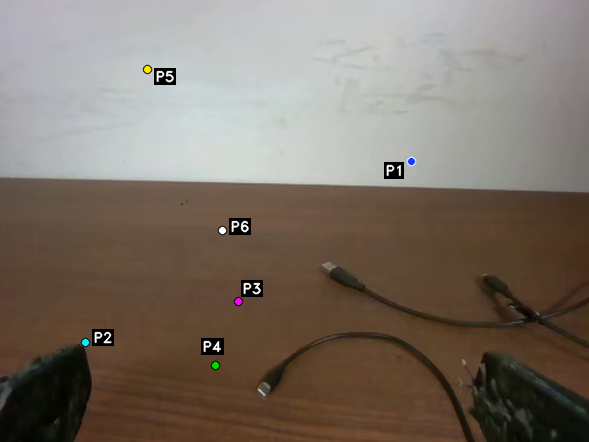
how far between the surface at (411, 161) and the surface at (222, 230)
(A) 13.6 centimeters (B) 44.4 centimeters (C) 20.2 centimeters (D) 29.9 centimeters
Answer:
(D)
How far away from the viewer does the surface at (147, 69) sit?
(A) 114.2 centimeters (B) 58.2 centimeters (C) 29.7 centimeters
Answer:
(B)
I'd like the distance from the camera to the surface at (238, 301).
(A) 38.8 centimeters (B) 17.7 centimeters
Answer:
(A)
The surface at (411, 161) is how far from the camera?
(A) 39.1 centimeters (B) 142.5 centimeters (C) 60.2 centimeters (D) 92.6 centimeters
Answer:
(C)
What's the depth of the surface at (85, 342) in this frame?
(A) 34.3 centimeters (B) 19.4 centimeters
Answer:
(A)
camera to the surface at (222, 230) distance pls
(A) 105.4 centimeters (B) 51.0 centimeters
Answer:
(B)
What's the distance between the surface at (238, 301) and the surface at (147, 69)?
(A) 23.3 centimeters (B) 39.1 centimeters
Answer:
(B)
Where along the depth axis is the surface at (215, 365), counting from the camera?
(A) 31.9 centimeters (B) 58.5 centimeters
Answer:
(A)
